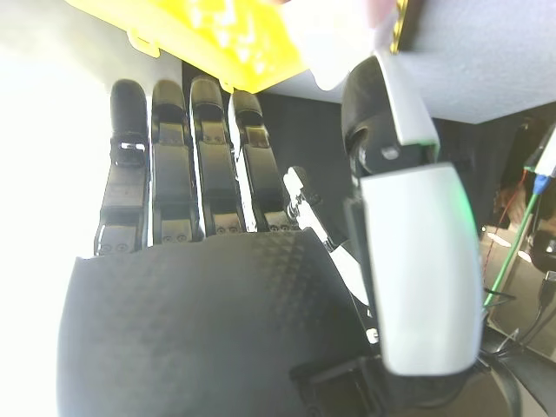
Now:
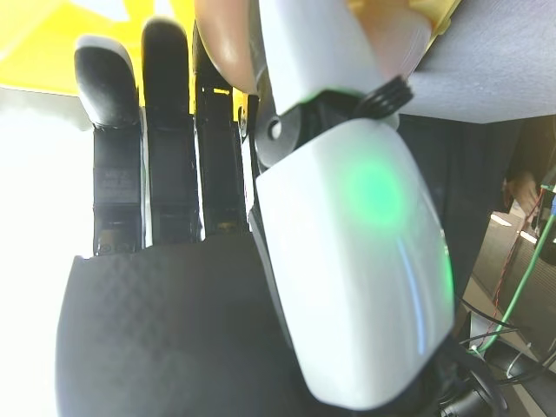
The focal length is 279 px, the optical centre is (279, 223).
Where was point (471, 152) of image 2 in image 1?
[466, 156]
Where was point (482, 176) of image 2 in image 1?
[477, 180]
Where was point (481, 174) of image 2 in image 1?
[477, 178]
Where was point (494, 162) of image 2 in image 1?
[489, 167]
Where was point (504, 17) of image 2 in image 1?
out of view
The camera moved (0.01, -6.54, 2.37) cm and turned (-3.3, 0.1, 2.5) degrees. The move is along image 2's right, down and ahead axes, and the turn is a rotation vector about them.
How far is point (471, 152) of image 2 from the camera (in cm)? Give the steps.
Same point in image 1: (466, 156)
Lens distortion: too large to triangulate
Depth by eye ≈ 73.0 cm
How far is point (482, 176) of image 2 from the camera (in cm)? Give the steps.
Same point in image 1: (477, 180)
Lens distortion: too large to triangulate
Depth by eye ≈ 75.9 cm
